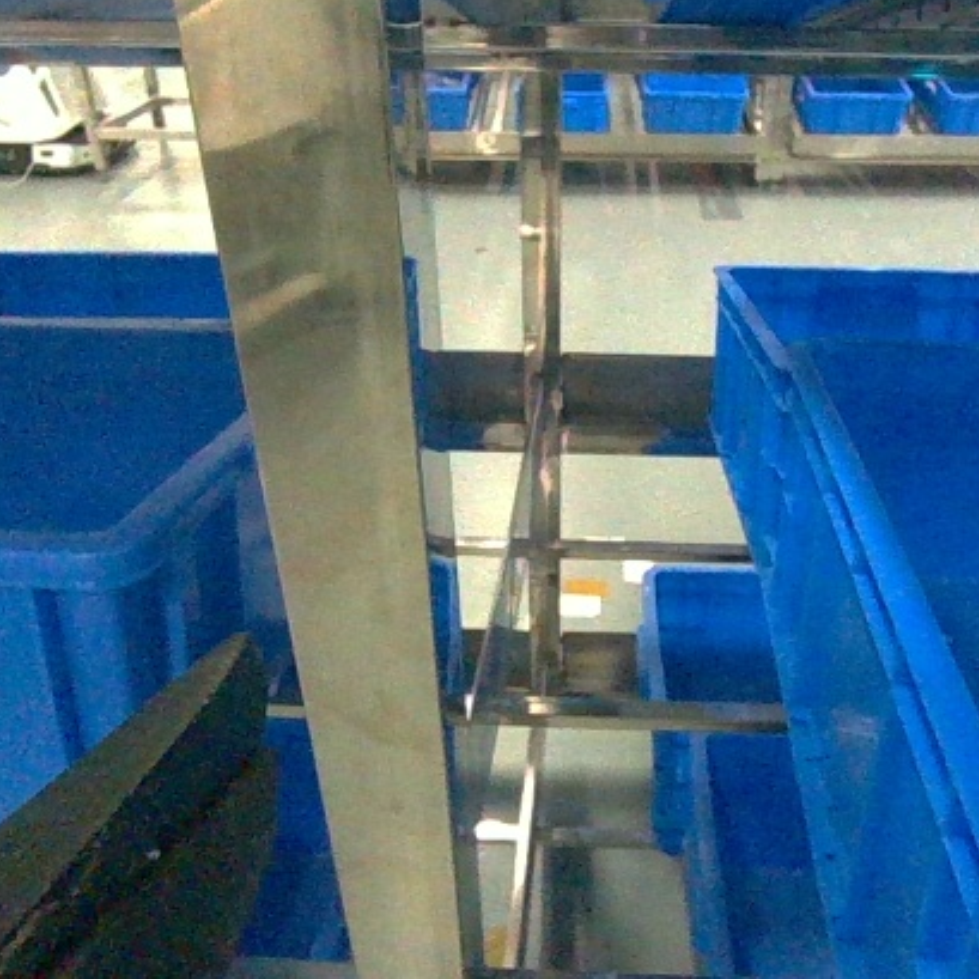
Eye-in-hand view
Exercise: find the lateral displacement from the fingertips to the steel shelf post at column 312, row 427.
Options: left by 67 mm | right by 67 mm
left by 67 mm
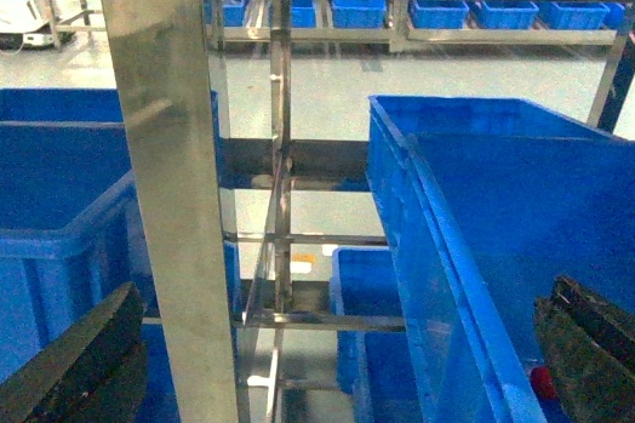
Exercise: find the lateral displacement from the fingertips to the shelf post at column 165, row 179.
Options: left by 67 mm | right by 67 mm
left by 67 mm
